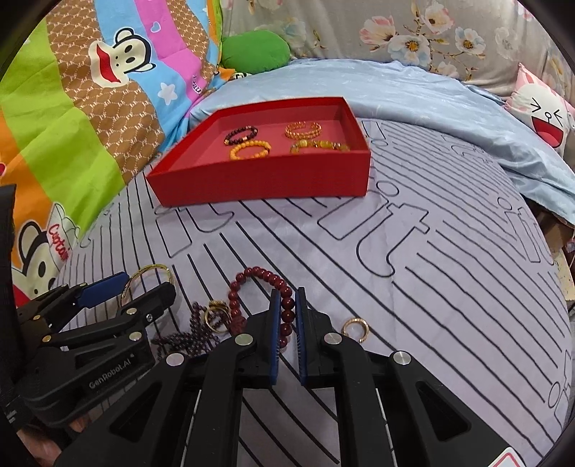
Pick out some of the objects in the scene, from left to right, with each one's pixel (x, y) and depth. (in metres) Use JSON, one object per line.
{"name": "red box", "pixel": [199, 169], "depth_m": 0.199}
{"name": "gold ring", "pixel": [220, 306], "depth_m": 0.151}
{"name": "gold bracelet", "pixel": [267, 147], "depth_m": 0.301}
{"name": "dark red bead bracelet", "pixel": [288, 303], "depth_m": 0.121}
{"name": "gold bracelet", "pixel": [294, 148], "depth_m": 0.279}
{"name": "gold bracelet", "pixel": [315, 130], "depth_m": 0.312}

